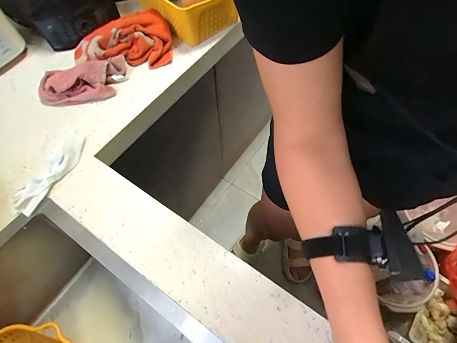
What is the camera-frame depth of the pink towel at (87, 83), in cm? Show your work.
Edges: (38, 91), (126, 74)
Physical span parallel to the image plane ≈ 17.8 cm
Span in pixels = √((126 - 38)² + (91 - 74)²) = 90 px
Focal length ≈ 280 px
Depth = focal length · physical span / span in pixels = 280 · 17.8 / 90 = 55.4 cm
